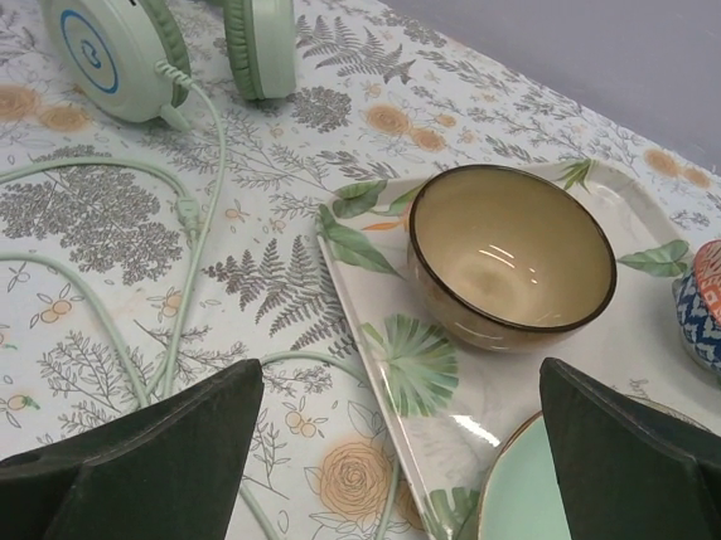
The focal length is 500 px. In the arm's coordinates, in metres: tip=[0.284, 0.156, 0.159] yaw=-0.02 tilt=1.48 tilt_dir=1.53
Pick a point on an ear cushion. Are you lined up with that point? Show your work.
Ear cushion: at (242, 53)
Spot straight below the gripper: (342, 493)
Offset right in the image ≈ -0.103 m
Offset up in the image ≈ 0.289 m
Image right, in the arm's axes = (cos(yaw), sin(yaw)) = (cos(-0.02), sin(-0.02)) = (1.000, -0.020)
Image up, in the arm's axes = (-sin(yaw), cos(yaw)) = (0.020, 1.000)
Move = offset right × image right + offset up × image up = -0.103 × (1.000, -0.020) + 0.289 × (0.020, 1.000) = (-0.097, 0.291) m
New position = tip + move = (0.284, 0.156) + (-0.097, 0.291) = (0.187, 0.447) m
Distance to move = √((-0.097)² + 0.291²) = 0.307 m
Lined up (within 0.02 m)? 0.307 ≥ 0.02, so no
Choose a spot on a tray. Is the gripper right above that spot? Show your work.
Tray: at (455, 399)
Spot straight below the gripper: (342, 493)
Offset right in the image ≈ 0.065 m
Offset up in the image ≈ 0.057 m
Image right, in the arm's axes = (cos(yaw), sin(yaw)) = (cos(-0.02), sin(-0.02)) = (1.000, -0.020)
Image up, in the arm's axes = (-sin(yaw), cos(yaw)) = (0.020, 1.000)
Move = offset right × image right + offset up × image up = 0.065 × (1.000, -0.020) + 0.057 × (0.020, 1.000) = (0.066, 0.056) m
New position = tip + move = (0.284, 0.156) + (0.066, 0.056) = (0.350, 0.212) m
Distance to move = √(0.066² + 0.056²) = 0.087 m
Lined up (within 0.02 m)? 0.087 ≥ 0.02, so no
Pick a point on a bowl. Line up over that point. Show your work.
Bowl: at (513, 263)
Spot straight below the gripper: (342, 493)
Offset right in the image ≈ 0.106 m
Offset up in the image ≈ 0.155 m
Image right, in the arm's axes = (cos(yaw), sin(yaw)) = (cos(-0.02), sin(-0.02)) = (1.000, -0.020)
Image up, in the arm's axes = (-sin(yaw), cos(yaw)) = (0.020, 1.000)
Move = offset right × image right + offset up × image up = 0.106 × (1.000, -0.020) + 0.155 × (0.020, 1.000) = (0.109, 0.153) m
New position = tip + move = (0.284, 0.156) + (0.109, 0.153) = (0.393, 0.309) m
Distance to move = √(0.109² + 0.153²) = 0.188 m
Already lined up (within 0.02 m)? 0.188 ≥ 0.02, so no
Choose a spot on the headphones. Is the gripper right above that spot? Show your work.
Headphones: at (110, 43)
Spot straight below the gripper: (342, 493)
Offset right in the image ≈ -0.175 m
Offset up in the image ≈ 0.244 m
Image right, in the arm's axes = (cos(yaw), sin(yaw)) = (cos(-0.02), sin(-0.02)) = (1.000, -0.020)
Image up, in the arm's axes = (-sin(yaw), cos(yaw)) = (0.020, 1.000)
Move = offset right × image right + offset up × image up = -0.175 × (1.000, -0.020) + 0.244 × (0.020, 1.000) = (-0.170, 0.247) m
New position = tip + move = (0.284, 0.156) + (-0.170, 0.247) = (0.114, 0.403) m
Distance to move = √((-0.170)² + 0.247²) = 0.300 m
Lined up (within 0.02 m)? 0.300 ≥ 0.02, so no
